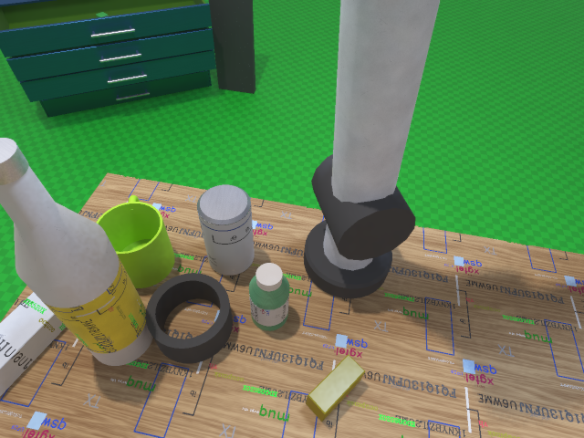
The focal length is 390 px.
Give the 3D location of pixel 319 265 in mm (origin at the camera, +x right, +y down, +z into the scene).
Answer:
(38, 62, 532)

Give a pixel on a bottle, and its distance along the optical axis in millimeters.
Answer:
(71, 265), 327 millimeters

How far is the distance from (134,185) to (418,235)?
471 millimetres

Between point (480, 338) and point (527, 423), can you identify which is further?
point (480, 338)

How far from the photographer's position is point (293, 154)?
166.3 centimetres

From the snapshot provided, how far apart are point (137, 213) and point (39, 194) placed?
0.824 feet

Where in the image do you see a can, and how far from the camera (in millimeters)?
(227, 228), 471 millimeters

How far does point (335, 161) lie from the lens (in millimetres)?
410

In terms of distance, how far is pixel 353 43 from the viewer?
11.71 inches

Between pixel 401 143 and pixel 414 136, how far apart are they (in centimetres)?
150.3

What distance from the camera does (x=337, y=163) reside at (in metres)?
0.41

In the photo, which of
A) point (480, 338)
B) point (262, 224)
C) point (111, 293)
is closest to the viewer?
point (111, 293)

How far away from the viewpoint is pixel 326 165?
0.47 metres

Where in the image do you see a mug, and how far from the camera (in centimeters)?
(136, 233), 57.1 centimeters

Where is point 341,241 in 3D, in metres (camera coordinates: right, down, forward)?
(0.055, 0.025, 0.437)

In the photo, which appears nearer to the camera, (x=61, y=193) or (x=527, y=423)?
(x=527, y=423)

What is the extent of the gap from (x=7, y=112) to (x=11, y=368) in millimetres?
1760

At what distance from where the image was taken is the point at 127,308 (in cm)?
41.3

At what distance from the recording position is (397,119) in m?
0.34

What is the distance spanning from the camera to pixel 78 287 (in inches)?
13.39
